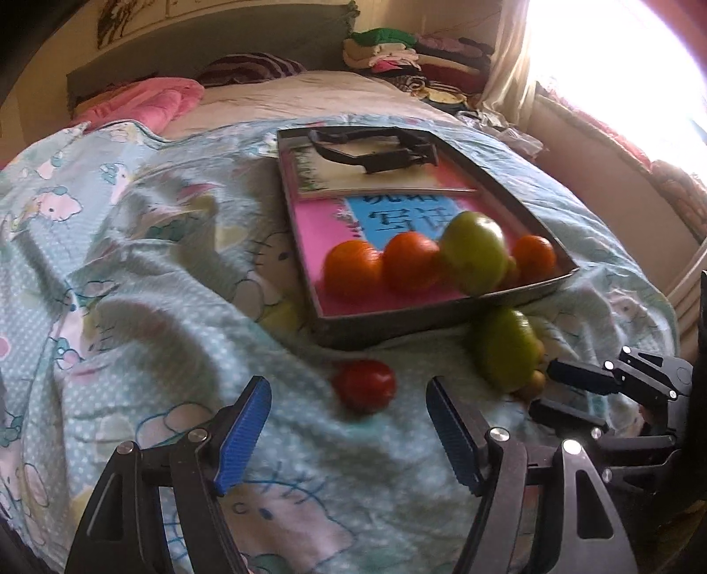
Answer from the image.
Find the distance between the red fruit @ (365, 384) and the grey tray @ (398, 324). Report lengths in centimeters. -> 3.6 cm
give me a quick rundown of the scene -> It's a bed with a light blue cartoon-print cover, next to a bright window, with a stack of folded clothes or fabric at the far end. A shallow box on the bed holds orange and green fruit plus some flat printed items, and more fruit lies on the cover in front of it. Black gripper jaws show along the bottom and right of the frame.
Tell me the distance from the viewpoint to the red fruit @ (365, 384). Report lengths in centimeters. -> 13.0 cm
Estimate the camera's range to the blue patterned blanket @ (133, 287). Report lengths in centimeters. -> 15.9 cm
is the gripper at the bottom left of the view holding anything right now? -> No, its jaws are open and empty.
